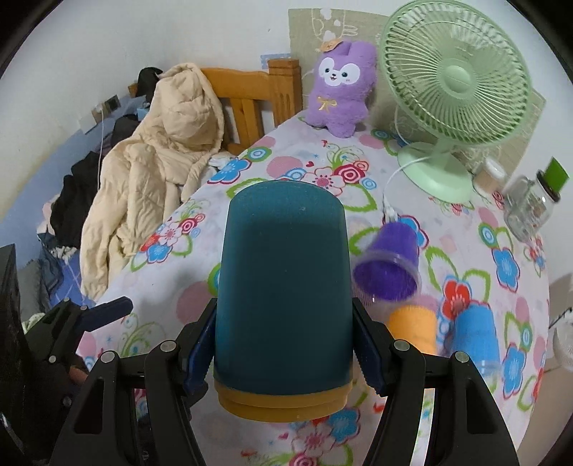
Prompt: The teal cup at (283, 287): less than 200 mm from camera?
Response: yes

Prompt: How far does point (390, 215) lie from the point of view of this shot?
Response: 274 mm

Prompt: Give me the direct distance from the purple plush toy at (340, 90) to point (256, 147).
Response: 206 mm

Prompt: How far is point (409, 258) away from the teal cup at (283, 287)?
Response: 152 mm

